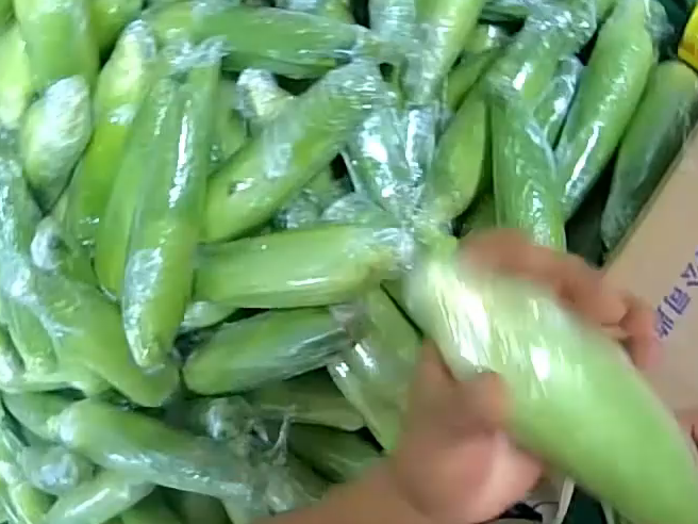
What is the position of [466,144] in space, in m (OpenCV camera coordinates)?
(0.106, -0.104, 0.570)

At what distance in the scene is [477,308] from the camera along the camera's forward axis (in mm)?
243

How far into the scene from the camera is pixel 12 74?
0.520 metres

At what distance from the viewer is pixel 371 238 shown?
0.426m

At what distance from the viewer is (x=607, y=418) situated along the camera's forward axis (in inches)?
10.05

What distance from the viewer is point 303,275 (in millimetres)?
464

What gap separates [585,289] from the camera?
9.55 inches

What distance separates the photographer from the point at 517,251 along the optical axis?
255mm

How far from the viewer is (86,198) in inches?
21.12

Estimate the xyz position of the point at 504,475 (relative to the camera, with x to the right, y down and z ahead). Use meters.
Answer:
(0.075, 0.097, 0.289)

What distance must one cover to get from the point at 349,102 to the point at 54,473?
1.415ft

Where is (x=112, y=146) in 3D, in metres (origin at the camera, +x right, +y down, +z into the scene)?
(-0.193, -0.098, 0.512)

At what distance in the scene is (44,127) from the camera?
45.7 cm
